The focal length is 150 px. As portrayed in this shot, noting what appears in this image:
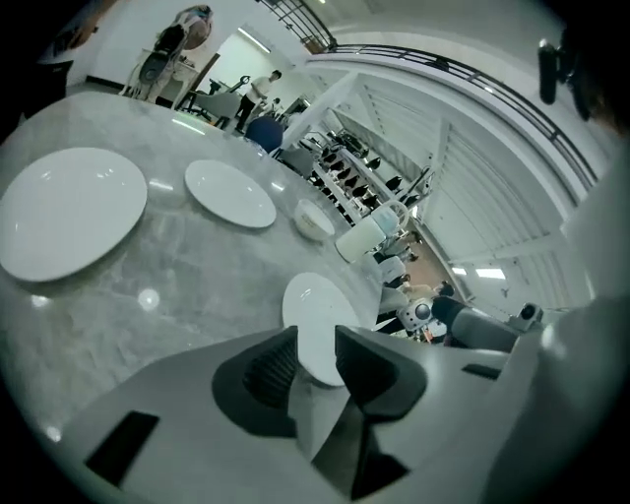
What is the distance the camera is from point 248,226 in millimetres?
195

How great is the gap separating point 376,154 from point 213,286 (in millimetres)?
2621

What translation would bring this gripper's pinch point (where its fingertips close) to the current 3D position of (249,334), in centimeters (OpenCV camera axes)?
(-6.4, 1.6, 0.3)

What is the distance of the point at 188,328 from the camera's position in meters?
0.080

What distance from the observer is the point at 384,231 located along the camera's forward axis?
36.4 centimetres

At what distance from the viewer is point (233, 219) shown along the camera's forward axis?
0.547ft

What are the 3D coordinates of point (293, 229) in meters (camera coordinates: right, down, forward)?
(-0.042, -0.048, 0.291)

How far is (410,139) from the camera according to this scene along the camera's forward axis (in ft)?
7.501

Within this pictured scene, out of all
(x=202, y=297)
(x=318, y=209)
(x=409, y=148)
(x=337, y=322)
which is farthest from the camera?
(x=409, y=148)

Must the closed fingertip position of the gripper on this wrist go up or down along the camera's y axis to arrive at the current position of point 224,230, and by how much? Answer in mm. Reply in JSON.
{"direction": "up", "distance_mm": 81}

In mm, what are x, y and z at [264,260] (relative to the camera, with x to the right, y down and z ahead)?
(-63, 8, 181)

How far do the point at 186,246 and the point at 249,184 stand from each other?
179 mm

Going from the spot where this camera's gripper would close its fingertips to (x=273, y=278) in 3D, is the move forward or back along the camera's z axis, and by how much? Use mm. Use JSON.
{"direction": "forward", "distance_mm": 65}

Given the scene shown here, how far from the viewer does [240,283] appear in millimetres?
137

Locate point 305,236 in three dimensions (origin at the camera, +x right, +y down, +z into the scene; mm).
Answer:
(-19, -36, 304)

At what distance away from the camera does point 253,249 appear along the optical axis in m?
0.178

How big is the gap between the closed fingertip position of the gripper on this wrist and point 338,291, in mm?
152

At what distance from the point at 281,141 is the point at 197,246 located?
76.10 inches

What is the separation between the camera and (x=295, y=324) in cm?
14.6

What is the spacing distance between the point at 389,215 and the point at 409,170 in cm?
162.7

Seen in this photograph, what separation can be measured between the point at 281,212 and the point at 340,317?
228 mm

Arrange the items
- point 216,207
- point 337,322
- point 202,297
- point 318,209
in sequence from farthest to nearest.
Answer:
point 318,209 > point 337,322 > point 216,207 > point 202,297

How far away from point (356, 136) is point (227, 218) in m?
2.754

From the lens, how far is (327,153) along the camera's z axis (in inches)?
94.33

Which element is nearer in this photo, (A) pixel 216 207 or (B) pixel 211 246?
(B) pixel 211 246

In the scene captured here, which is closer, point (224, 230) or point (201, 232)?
point (201, 232)
